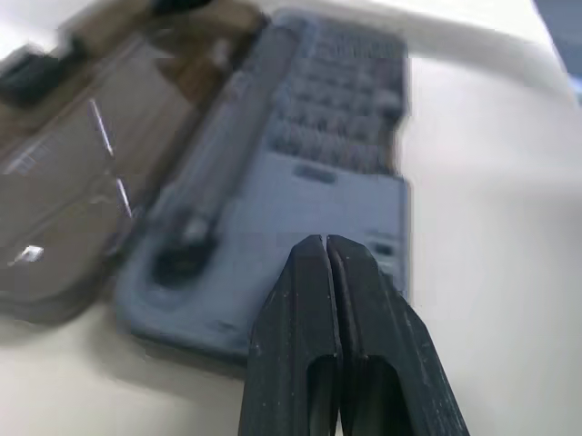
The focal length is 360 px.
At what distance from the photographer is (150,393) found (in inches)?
3.54

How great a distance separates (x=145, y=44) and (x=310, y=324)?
0.175 meters

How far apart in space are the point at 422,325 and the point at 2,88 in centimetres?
17.2

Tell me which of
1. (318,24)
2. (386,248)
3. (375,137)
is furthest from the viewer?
(318,24)

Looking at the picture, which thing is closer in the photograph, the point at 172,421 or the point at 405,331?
the point at 405,331

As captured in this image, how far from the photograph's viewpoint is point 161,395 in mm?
90

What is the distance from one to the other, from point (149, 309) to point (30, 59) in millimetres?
137

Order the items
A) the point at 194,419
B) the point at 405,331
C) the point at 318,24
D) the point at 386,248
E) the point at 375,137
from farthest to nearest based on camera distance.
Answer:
the point at 318,24 → the point at 375,137 → the point at 386,248 → the point at 194,419 → the point at 405,331

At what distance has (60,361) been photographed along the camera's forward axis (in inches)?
3.63

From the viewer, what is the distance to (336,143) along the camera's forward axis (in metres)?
0.138

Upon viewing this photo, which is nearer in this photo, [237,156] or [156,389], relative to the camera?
[156,389]

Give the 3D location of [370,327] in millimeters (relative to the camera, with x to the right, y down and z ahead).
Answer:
(13, 18, 60)

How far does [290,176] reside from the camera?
123 mm

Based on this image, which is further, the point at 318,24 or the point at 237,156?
the point at 318,24

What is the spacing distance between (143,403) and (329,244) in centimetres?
6.1

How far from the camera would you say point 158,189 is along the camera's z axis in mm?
119

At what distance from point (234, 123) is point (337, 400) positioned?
0.104 m

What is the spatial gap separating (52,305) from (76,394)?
0.024m

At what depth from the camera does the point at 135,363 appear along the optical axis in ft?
0.305

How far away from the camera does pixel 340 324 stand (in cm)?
6.3

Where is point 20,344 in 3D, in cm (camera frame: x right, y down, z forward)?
(-7.1, 3.3, 9.3)

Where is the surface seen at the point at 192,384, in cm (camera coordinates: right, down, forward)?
(-2.5, 4.2, 9.1)

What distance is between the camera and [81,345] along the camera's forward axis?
0.094 meters
